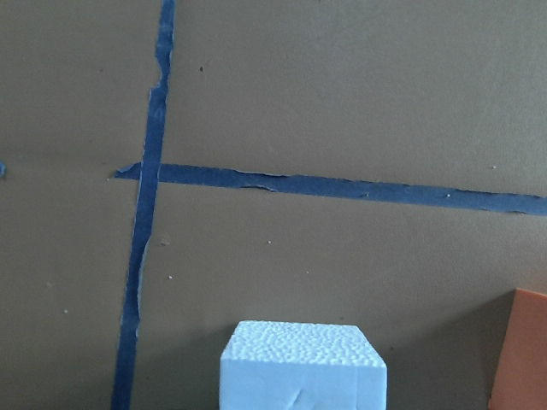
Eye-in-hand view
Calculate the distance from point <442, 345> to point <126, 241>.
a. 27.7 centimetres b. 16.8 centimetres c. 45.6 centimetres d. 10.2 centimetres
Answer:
b
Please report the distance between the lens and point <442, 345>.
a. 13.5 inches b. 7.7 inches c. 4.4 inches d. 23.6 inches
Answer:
b
